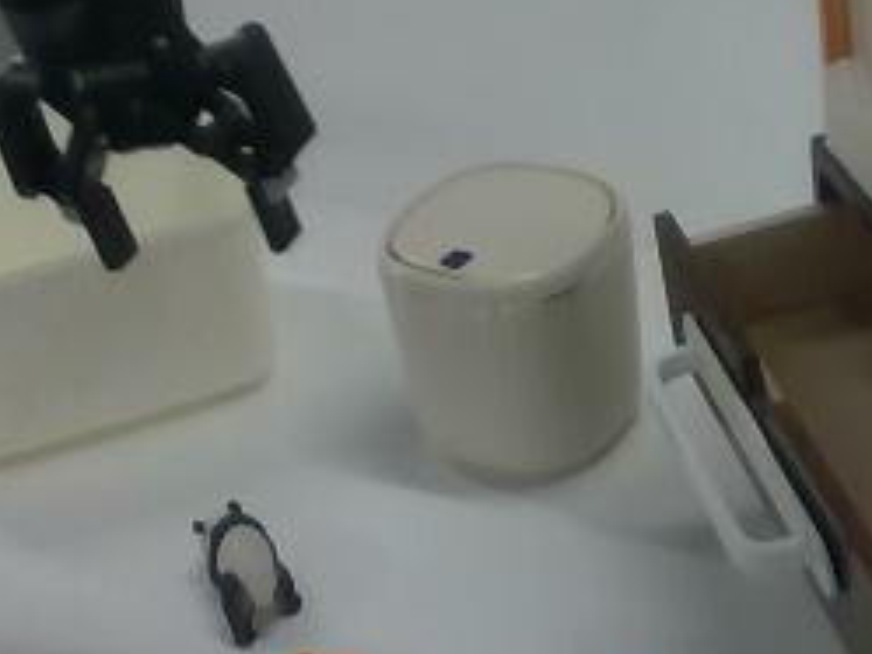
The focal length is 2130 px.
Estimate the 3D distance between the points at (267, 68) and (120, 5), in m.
0.068
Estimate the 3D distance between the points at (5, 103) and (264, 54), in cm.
12.8
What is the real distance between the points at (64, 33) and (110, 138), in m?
0.071
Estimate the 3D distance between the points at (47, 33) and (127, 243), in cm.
14.1
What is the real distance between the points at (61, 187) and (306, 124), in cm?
12.5
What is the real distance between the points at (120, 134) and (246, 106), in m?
0.069
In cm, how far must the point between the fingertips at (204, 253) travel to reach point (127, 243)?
4.4
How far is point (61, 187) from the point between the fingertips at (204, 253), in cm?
7.2
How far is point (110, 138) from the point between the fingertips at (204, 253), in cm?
7.2
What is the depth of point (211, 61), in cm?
91.6
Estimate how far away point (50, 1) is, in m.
0.884
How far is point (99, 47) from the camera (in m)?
0.894
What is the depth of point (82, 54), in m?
0.895
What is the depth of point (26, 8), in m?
0.889
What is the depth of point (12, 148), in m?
0.969
